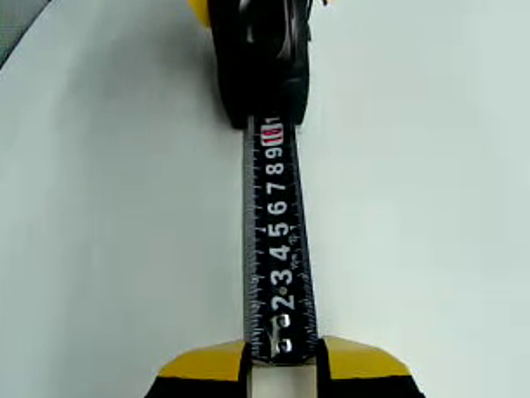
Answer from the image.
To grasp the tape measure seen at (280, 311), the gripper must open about 1 inch.
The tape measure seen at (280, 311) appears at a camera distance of 5 inches.
